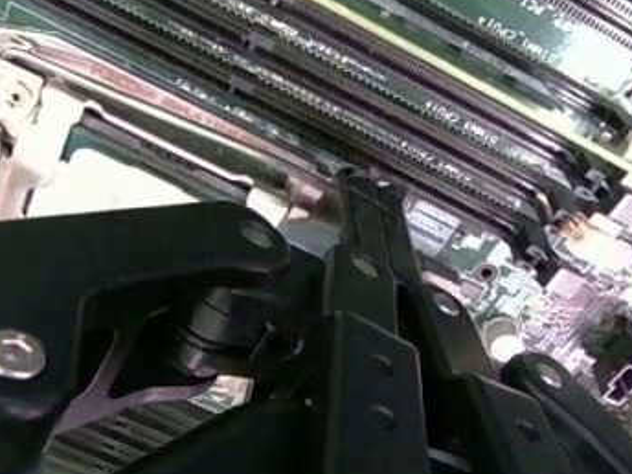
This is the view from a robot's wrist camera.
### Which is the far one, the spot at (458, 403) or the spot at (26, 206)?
the spot at (26, 206)

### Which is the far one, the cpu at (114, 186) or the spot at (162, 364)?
the cpu at (114, 186)

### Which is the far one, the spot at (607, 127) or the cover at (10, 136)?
the cover at (10, 136)

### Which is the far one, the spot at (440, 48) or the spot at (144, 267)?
the spot at (440, 48)

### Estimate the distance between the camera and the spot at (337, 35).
roughly 14.7 cm

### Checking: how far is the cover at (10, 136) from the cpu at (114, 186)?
roughly 2.7 cm

